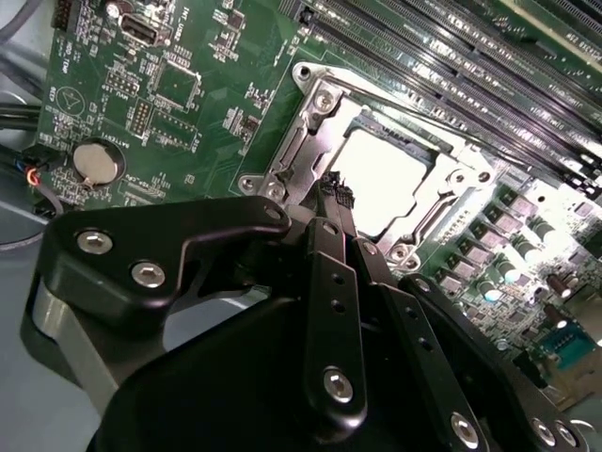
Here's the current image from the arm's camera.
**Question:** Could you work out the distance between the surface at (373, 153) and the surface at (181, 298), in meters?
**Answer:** Roughly 0.104 m.

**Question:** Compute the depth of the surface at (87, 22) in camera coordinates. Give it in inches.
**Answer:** Approximately 5.7 in.

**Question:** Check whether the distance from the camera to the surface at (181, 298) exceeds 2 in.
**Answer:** yes

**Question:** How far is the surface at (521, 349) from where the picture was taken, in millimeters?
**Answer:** Its depth is about 224 mm.

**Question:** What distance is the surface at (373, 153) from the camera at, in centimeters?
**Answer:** 16.0 cm or so.

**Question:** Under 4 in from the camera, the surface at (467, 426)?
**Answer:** yes

